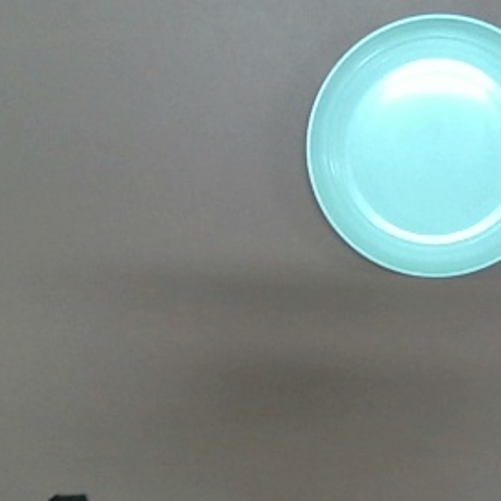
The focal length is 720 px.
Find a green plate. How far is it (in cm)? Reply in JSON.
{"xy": [437, 130], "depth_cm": 55.8}
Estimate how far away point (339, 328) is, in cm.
58.9
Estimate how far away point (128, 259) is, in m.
0.58
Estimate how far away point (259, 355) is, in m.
0.59
